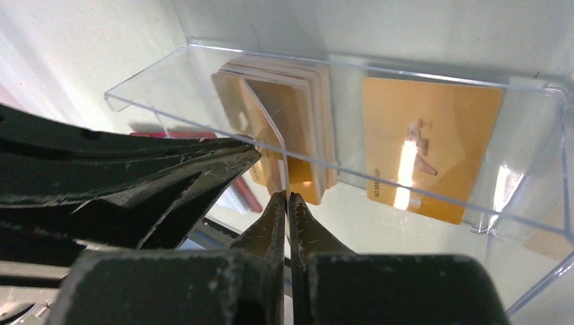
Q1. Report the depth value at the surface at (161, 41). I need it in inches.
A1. Somewhere near 7.8 in.

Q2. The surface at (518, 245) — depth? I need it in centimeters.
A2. The depth is 15.3 cm.

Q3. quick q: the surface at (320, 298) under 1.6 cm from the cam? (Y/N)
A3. N

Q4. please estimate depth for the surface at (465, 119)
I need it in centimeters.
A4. Maybe 11.9 cm.

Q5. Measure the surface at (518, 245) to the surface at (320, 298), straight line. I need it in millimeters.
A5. My estimate is 172 mm.

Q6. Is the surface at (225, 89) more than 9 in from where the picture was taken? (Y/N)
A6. N

